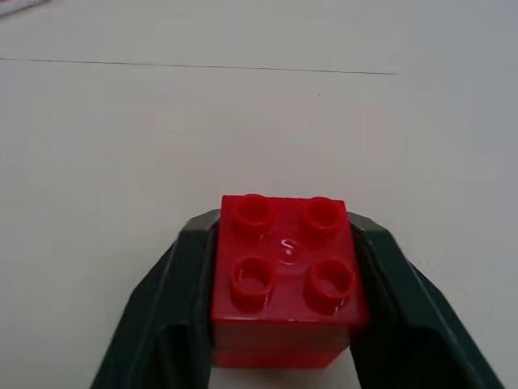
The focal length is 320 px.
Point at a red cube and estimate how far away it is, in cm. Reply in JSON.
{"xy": [285, 279], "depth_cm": 6.7}
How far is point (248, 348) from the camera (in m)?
0.074
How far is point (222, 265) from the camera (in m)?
0.069
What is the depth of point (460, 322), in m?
0.057
